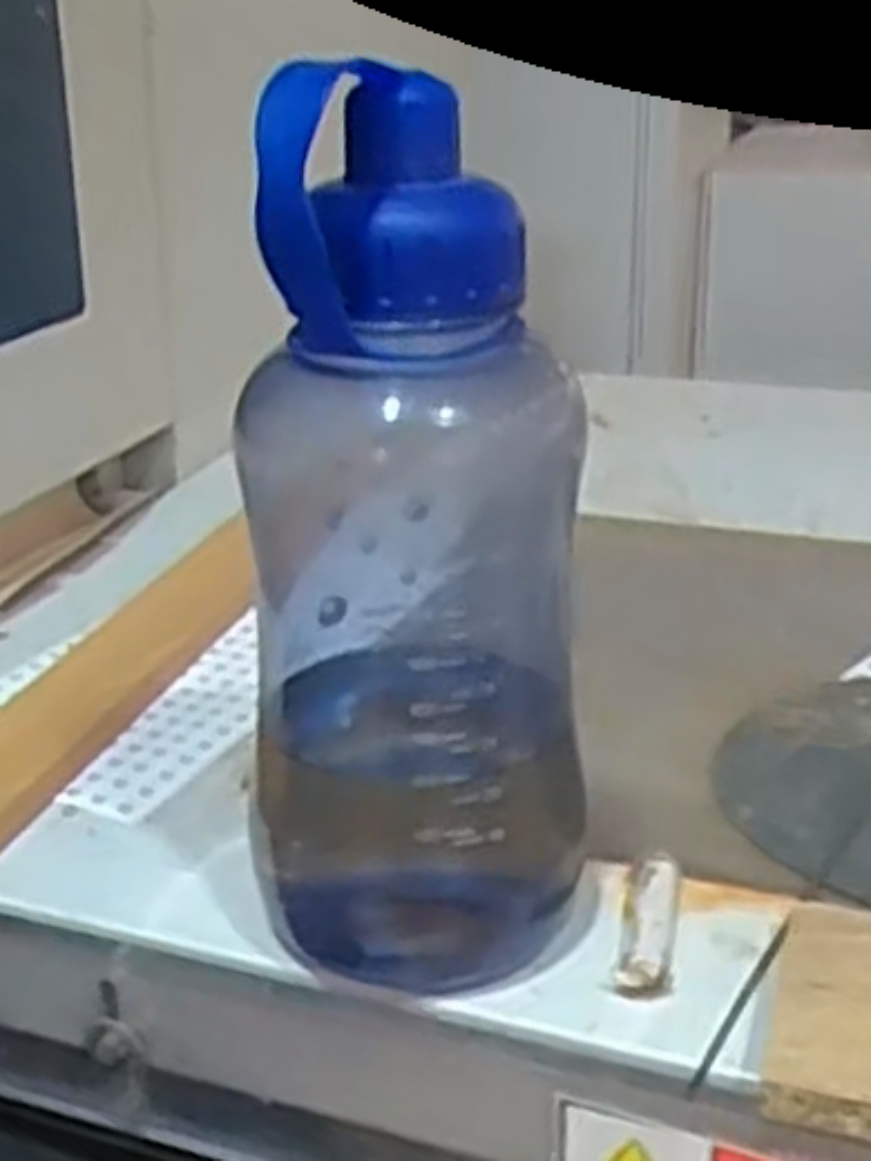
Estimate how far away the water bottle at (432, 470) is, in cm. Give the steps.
Edge pixels: (409, 69), (409, 992)
True size ≈ 28.6 cm
Size in the image = 992 − 69 = 923 px
Focal length ≈ 1520 px
Depth = focal length × true size / size in the image = 1520 × 28.6 / 923 = 47.1 cm
